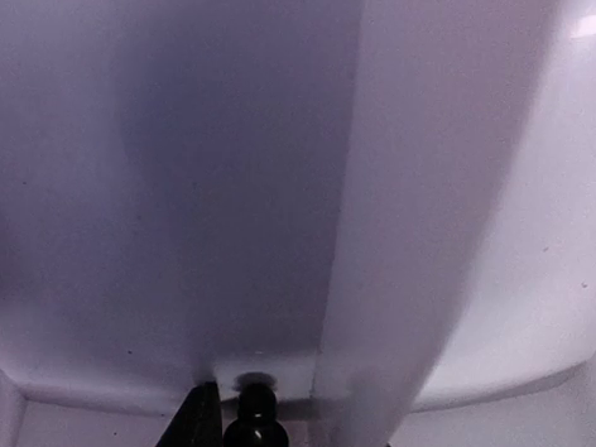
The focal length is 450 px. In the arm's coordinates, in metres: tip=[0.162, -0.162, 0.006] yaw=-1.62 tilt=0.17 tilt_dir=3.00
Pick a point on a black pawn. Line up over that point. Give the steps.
Black pawn: at (256, 435)
Going straight down, the gripper lands at: (269, 403)
Error right in the picture ≈ -0.003 m
Error up in the picture ≈ 0.001 m
Picture right, in the arm's axes = (cos(yaw), sin(yaw)) = (cos(-1.62), sin(-1.62)) = (-0.049, -0.999)
Picture up, in the arm's axes = (-sin(yaw), cos(yaw)) = (0.999, -0.049)
Move = error right × picture right + error up × picture up = -0.003 × (-0.049, -0.999) + 0.001 × (0.999, -0.049) = (0.001, 0.003) m
New position = tip + move = (0.162, -0.162) + (0.001, 0.003) = (0.163, -0.159) m
Length of the move = √(0.001² + 0.003²) = 0.003 m
Lined up to begin with (within 0.02 m)? 0.003 < 0.02, so yes
